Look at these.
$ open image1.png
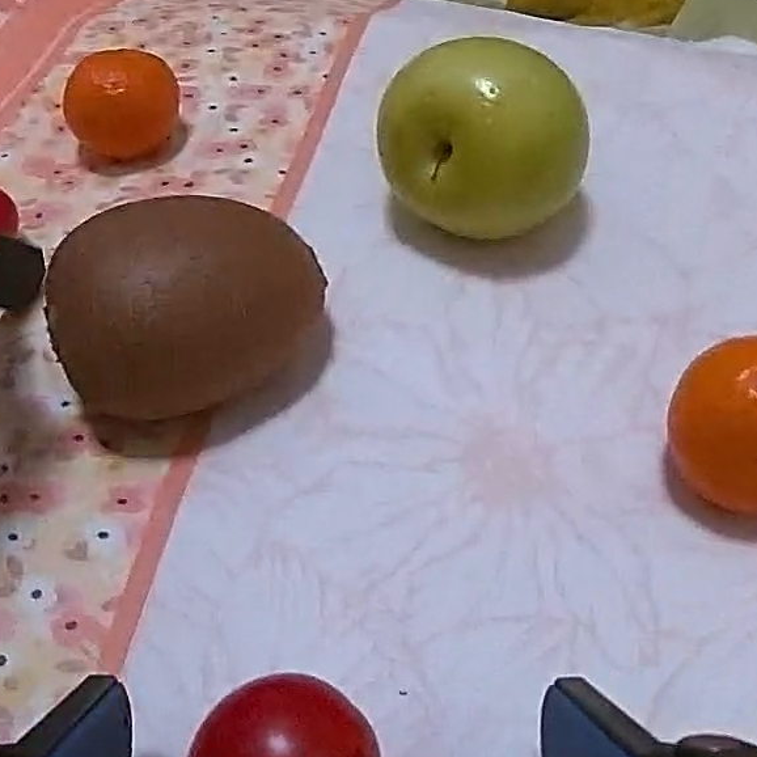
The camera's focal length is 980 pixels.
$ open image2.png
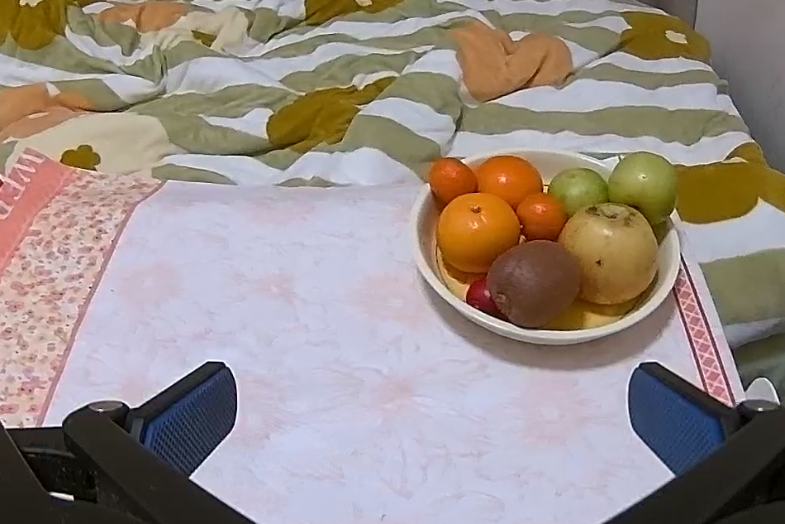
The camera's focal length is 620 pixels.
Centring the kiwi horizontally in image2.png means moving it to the left.
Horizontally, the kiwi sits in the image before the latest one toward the left.
